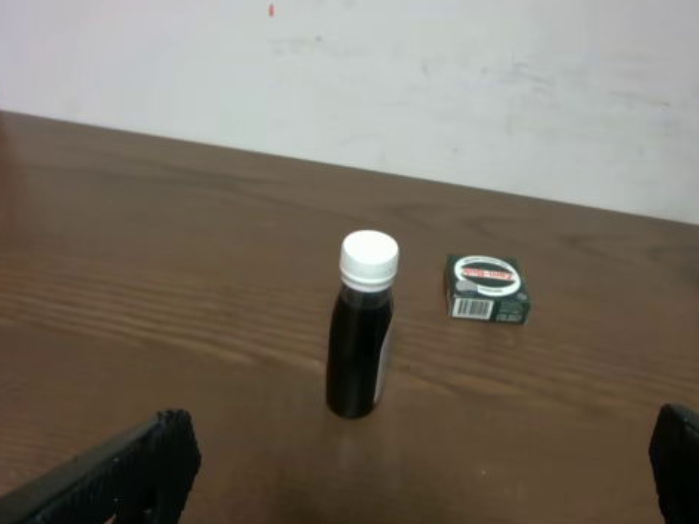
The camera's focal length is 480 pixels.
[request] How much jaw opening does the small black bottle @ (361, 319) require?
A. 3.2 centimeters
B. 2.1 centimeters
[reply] A
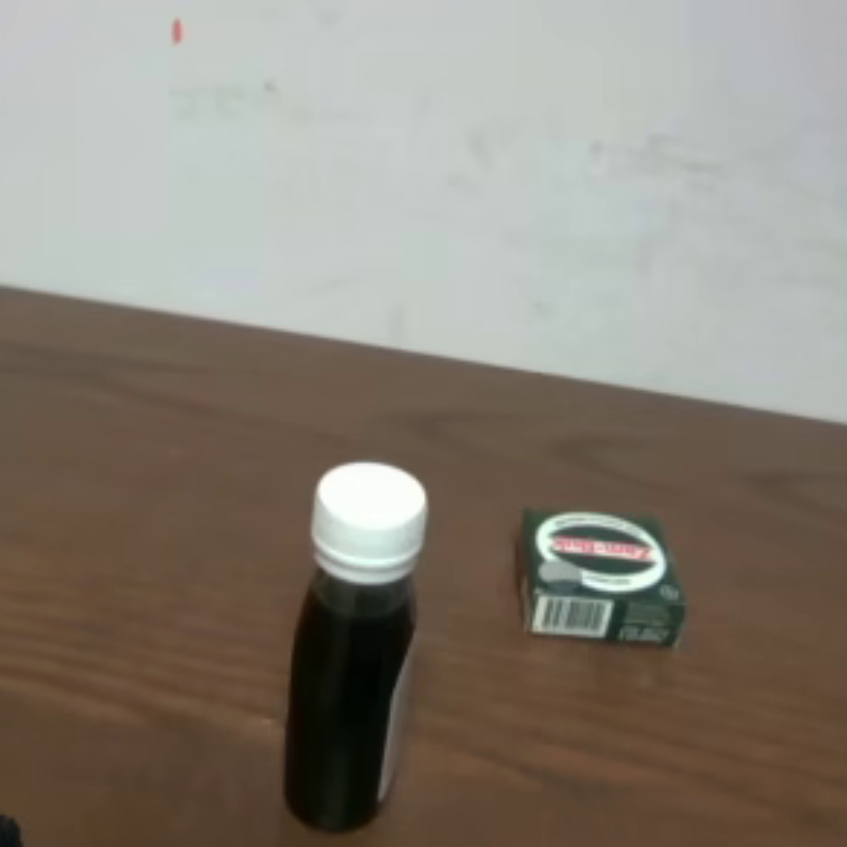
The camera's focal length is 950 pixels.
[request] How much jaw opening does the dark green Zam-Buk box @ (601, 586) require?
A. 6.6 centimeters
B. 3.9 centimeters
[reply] A
